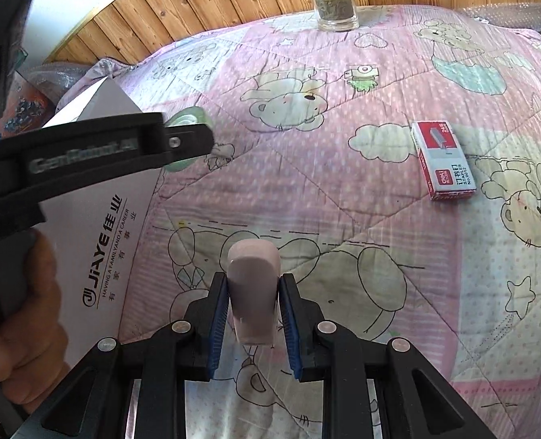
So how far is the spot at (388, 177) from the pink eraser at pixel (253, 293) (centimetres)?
Roughly 13.4 cm
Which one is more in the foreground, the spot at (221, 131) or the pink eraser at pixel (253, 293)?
The pink eraser at pixel (253, 293)
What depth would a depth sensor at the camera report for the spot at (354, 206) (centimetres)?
Roughly 17.4 cm
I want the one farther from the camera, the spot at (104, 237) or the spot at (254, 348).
The spot at (104, 237)
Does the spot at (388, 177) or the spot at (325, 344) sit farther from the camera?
The spot at (388, 177)
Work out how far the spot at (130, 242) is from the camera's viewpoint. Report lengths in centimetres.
Roughly 21.5 cm
